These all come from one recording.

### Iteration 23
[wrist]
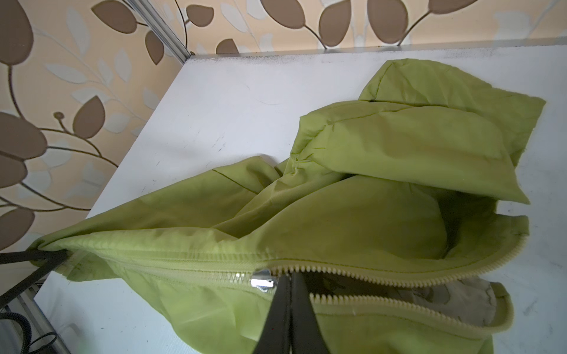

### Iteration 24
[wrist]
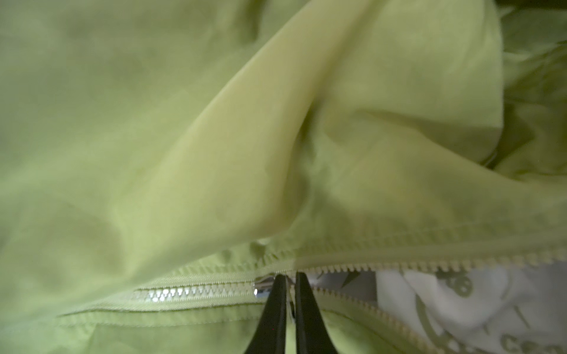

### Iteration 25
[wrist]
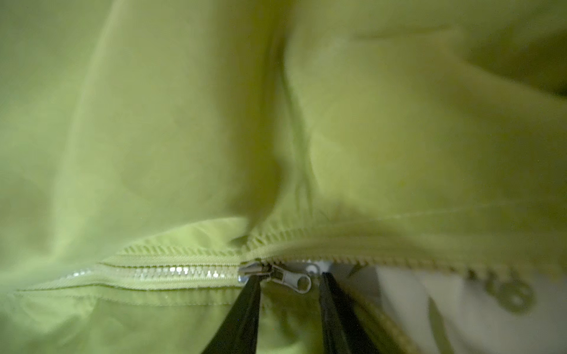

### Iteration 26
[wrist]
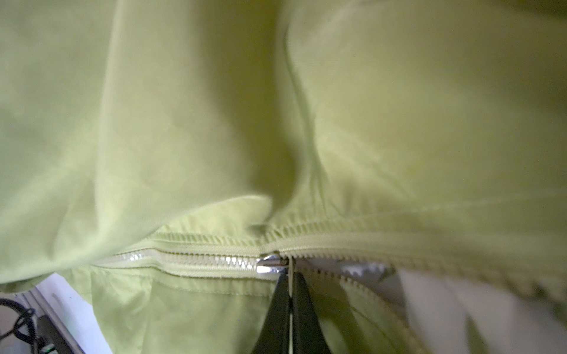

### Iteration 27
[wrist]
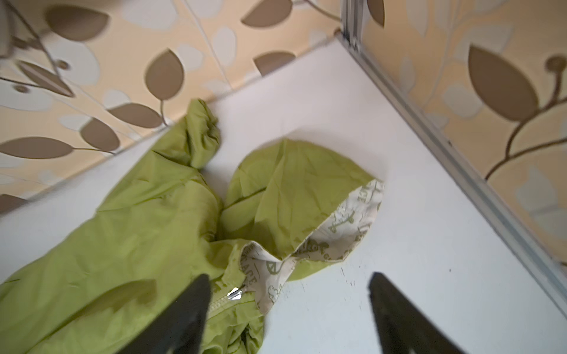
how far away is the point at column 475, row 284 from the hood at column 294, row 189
about 0.246 metres
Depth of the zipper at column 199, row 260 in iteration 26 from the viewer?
about 0.111 metres
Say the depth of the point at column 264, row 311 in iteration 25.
about 0.094 metres
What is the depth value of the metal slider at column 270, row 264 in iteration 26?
about 0.095 metres
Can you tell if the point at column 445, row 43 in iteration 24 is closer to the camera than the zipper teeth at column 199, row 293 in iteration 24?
yes
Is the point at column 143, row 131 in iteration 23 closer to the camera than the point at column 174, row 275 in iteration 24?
no
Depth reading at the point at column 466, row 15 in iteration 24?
about 0.079 metres
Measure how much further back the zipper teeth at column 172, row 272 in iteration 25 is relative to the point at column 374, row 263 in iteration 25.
about 0.036 metres
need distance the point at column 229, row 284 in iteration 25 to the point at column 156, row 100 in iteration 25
about 0.085 metres
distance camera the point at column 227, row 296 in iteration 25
about 0.100 metres
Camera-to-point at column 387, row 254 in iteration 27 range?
about 0.274 metres
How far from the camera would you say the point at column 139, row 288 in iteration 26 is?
about 0.143 metres
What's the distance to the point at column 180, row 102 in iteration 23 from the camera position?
about 0.567 metres
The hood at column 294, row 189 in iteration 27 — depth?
about 0.291 metres
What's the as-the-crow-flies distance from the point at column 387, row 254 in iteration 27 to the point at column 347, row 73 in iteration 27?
about 0.330 metres
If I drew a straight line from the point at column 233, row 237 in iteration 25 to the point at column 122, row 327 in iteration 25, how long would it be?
about 0.075 metres
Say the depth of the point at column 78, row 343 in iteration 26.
about 0.297 metres
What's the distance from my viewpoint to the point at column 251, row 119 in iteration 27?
about 0.430 metres
